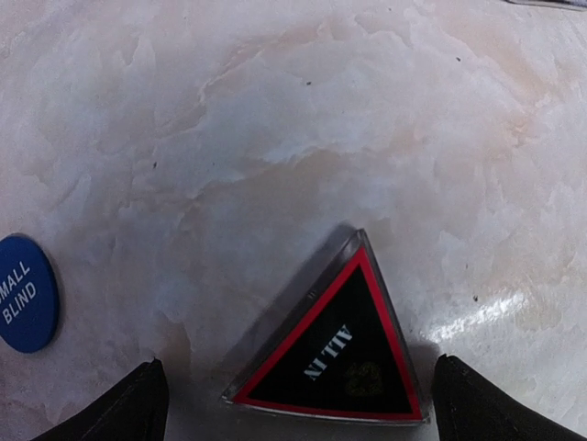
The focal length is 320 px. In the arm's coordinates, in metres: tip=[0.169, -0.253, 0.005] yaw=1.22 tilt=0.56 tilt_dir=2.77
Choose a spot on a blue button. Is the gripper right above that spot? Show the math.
Blue button: at (29, 296)
Going straight down, the gripper lands at: (298, 381)
Error right in the picture ≈ -0.105 m
Error up in the picture ≈ 0.023 m
Picture right, in the arm's axes = (cos(yaw), sin(yaw)) = (cos(1.22), sin(1.22)) = (0.344, 0.939)
Picture up, in the arm's axes = (-sin(yaw), cos(yaw)) = (-0.939, 0.344)
Move = error right · picture right + error up · picture up = -0.105 · (0.344, 0.939) + 0.023 · (-0.939, 0.344) = (-0.058, -0.091) m
Goal = tip + move = (0.169, -0.253) + (-0.058, -0.091) = (0.111, -0.344) m
Length of the move = √((-0.058)² + (-0.091)²) = 0.108 m
Lined up (within 0.02 m)? 0.108 ≥ 0.02, so no
